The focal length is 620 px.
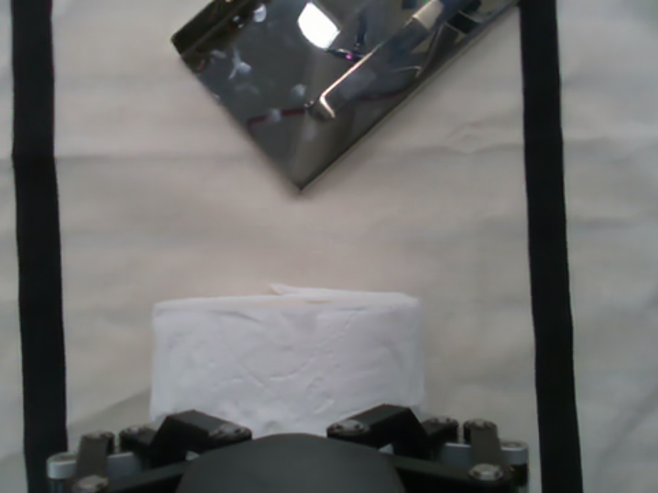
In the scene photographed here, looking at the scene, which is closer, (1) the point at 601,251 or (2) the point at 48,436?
(2) the point at 48,436

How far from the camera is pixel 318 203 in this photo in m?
0.326

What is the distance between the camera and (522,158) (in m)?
0.337

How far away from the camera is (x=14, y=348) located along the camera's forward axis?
310mm

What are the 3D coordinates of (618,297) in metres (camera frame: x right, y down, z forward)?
(0.155, 0.028, 0.341)

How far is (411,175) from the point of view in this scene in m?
0.332

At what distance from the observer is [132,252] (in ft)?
1.038

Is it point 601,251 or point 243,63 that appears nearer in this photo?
point 243,63

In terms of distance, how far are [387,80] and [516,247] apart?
0.368 ft

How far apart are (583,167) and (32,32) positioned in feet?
0.977

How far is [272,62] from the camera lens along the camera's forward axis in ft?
1.053

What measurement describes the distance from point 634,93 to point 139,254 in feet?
0.911

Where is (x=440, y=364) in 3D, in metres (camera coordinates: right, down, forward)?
(0.059, 0.063, 0.332)

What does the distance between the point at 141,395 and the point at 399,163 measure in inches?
7.12

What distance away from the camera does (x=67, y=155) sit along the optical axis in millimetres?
314

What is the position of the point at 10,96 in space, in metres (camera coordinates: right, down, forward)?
(-0.163, -0.077, 0.311)

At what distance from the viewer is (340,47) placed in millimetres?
323

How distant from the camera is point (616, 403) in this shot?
34.1 centimetres

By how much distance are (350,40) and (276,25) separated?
39mm

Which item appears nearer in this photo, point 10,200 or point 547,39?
point 10,200

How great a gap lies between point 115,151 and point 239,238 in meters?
0.078
